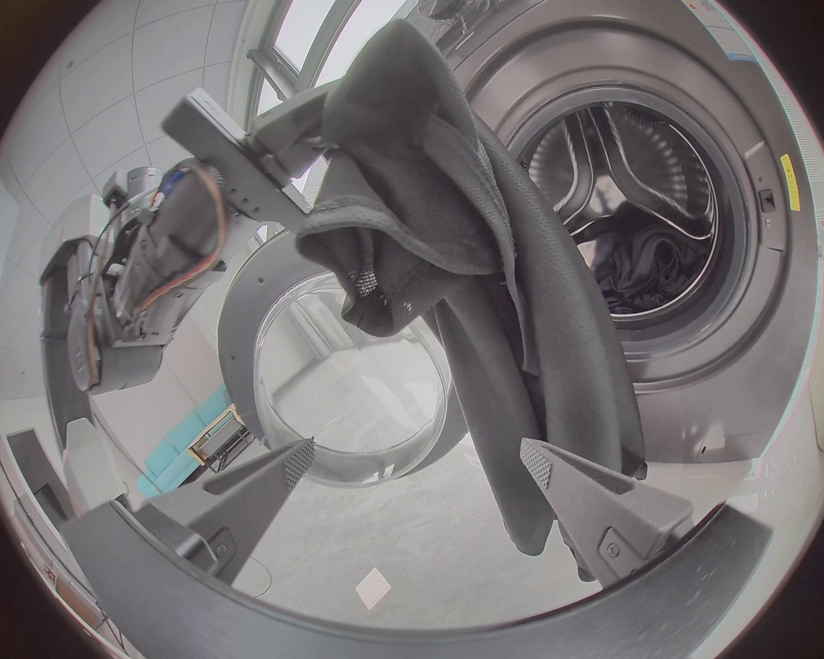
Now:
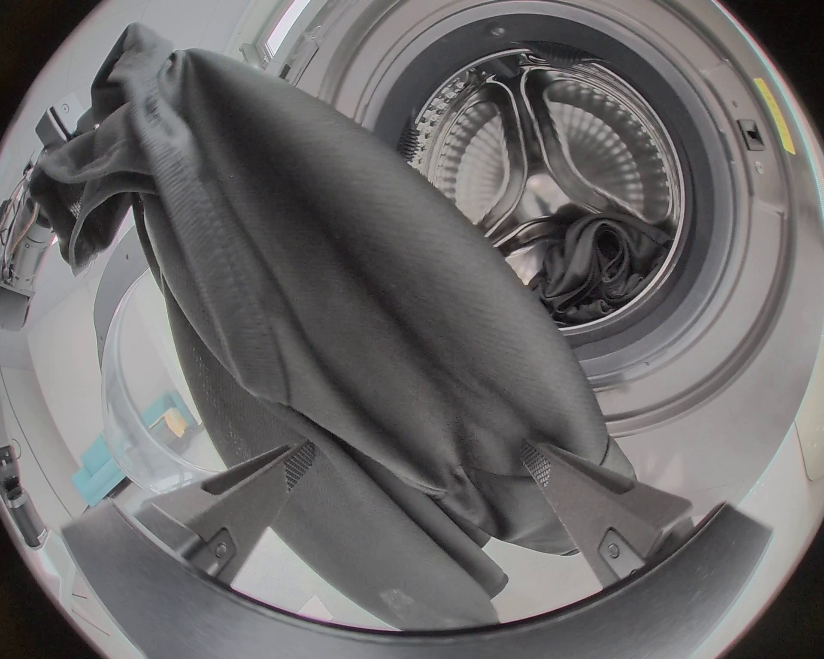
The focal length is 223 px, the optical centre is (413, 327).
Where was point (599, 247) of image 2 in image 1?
[658, 256]
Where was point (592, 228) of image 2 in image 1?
[654, 242]
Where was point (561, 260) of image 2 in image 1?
[628, 260]
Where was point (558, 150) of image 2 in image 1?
[620, 159]
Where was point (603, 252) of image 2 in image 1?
[661, 259]
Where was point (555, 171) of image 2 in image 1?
[616, 175]
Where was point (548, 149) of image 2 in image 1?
[612, 158]
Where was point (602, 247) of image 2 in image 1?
[660, 256]
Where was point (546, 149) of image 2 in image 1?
[610, 157]
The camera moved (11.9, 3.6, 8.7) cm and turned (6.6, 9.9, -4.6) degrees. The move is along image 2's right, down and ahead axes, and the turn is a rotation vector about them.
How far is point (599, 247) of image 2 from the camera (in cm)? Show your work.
In image 1: (658, 256)
Lens distortion: too large to triangulate
Estimated depth ≈ 18.7 cm
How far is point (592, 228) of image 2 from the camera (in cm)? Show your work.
In image 1: (654, 242)
Lens distortion: too large to triangulate
Estimated depth ≈ 18.4 cm
